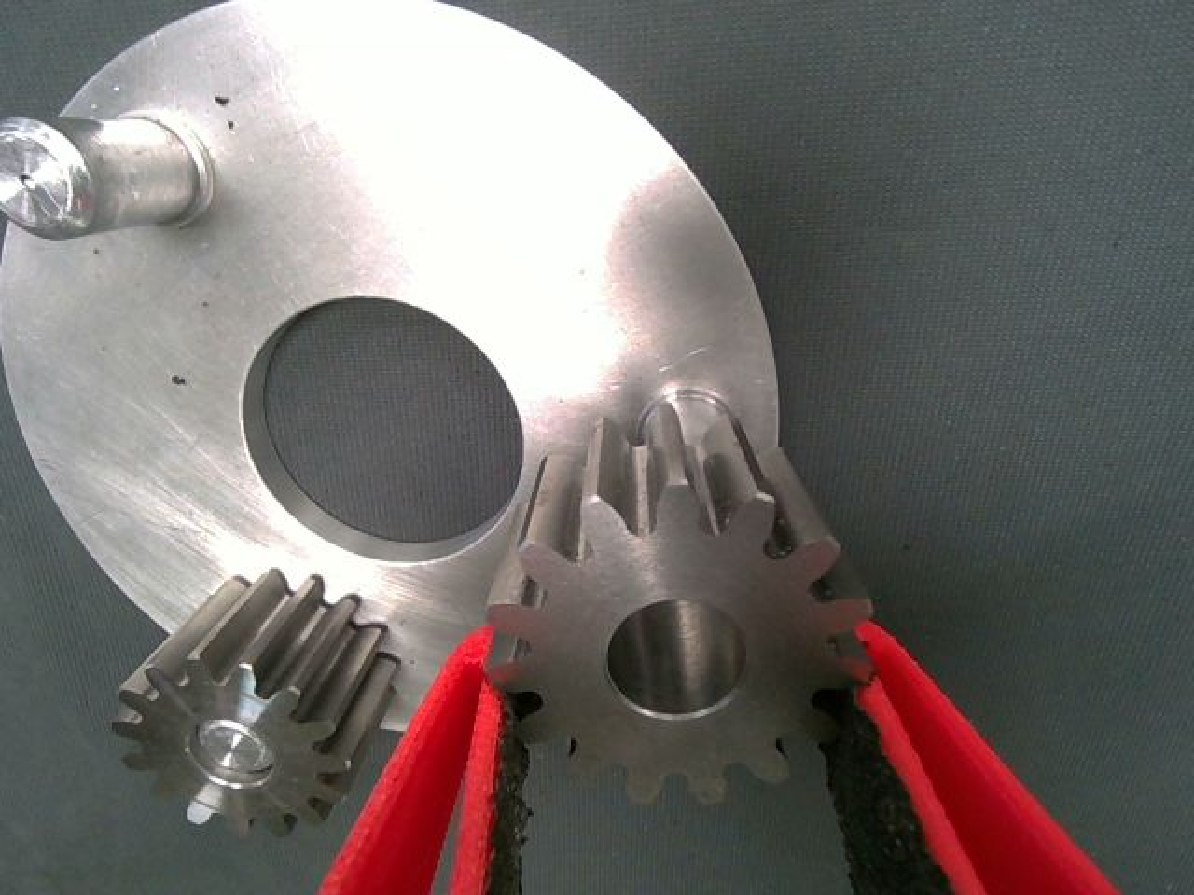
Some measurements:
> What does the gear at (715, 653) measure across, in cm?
3.6 cm
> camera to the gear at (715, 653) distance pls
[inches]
3.2 in
